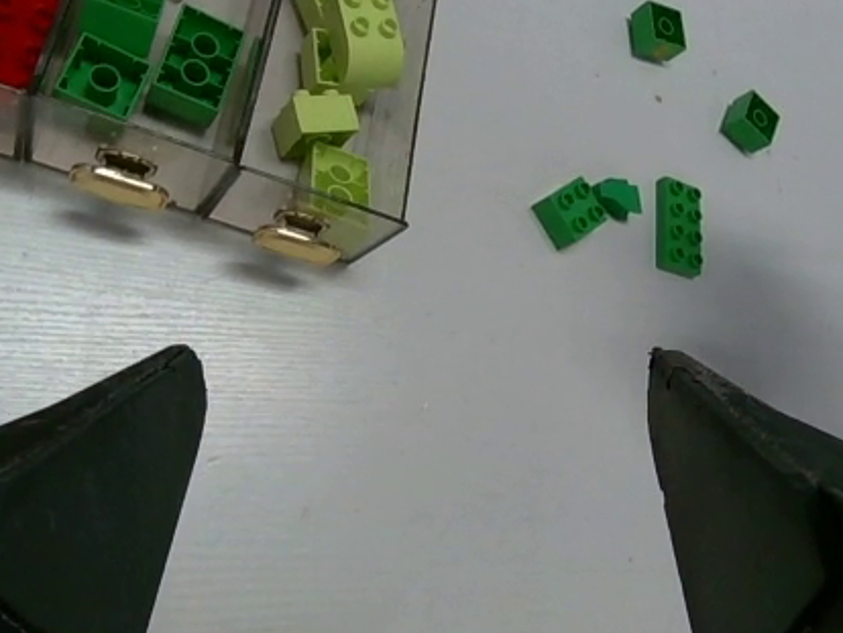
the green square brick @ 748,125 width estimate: 1.6 inches
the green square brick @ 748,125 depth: 22.7 inches
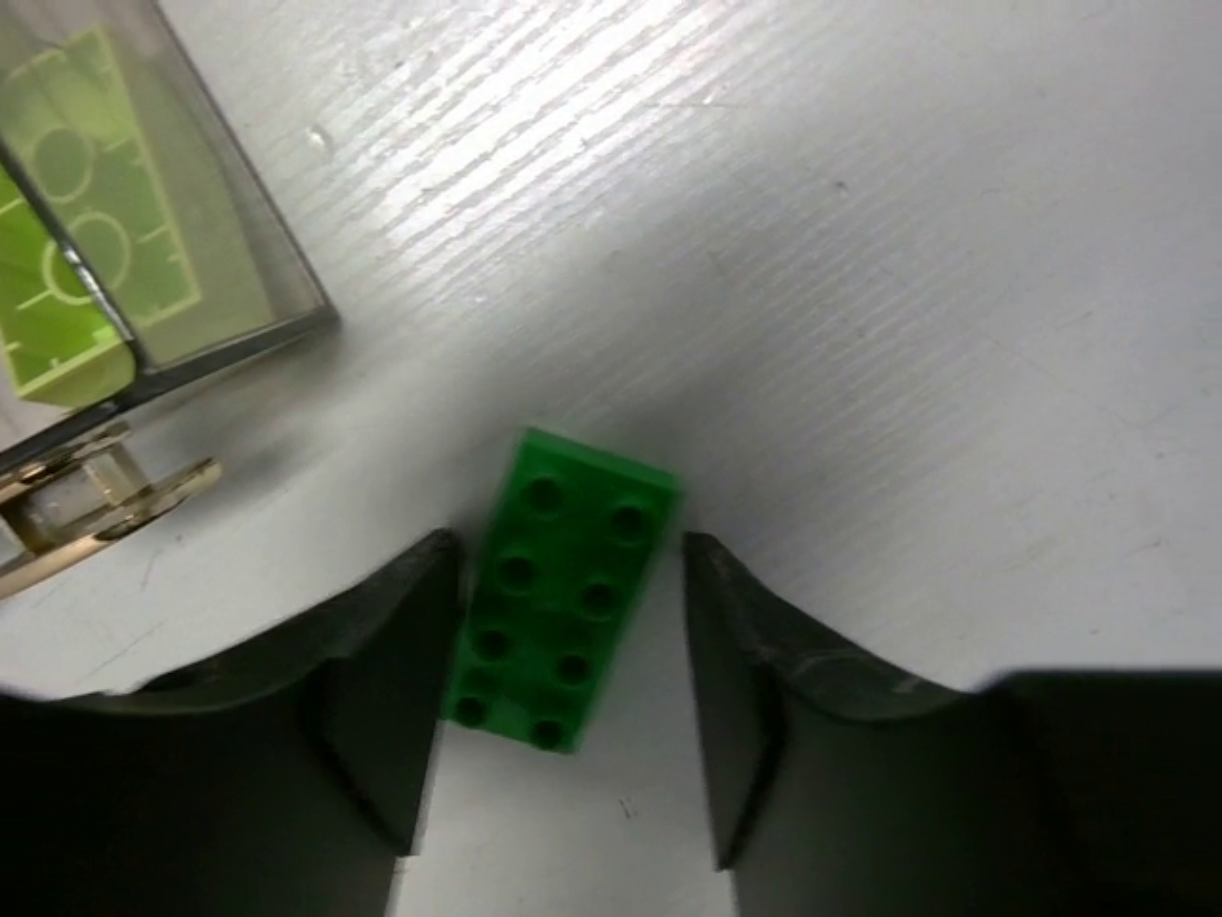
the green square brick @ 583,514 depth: 5.5 inches
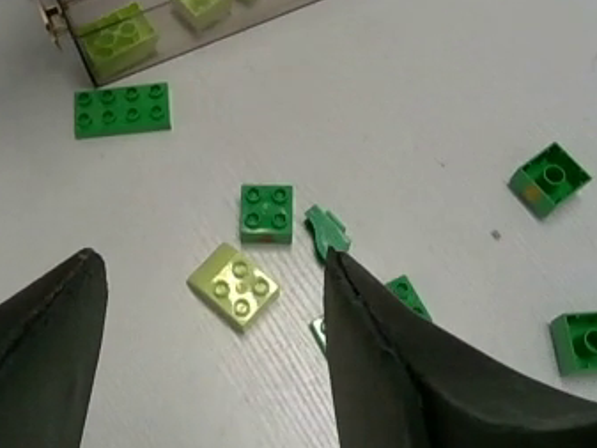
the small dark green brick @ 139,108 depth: 18.2 inches
